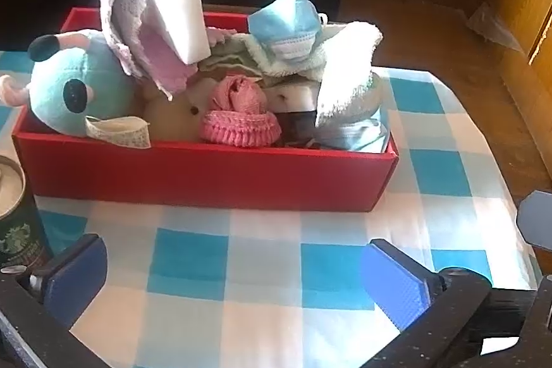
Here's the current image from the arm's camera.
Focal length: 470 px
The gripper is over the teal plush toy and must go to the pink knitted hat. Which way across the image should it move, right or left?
right

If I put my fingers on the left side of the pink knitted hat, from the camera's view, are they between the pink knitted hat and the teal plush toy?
yes

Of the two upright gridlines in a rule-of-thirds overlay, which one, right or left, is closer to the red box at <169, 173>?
left

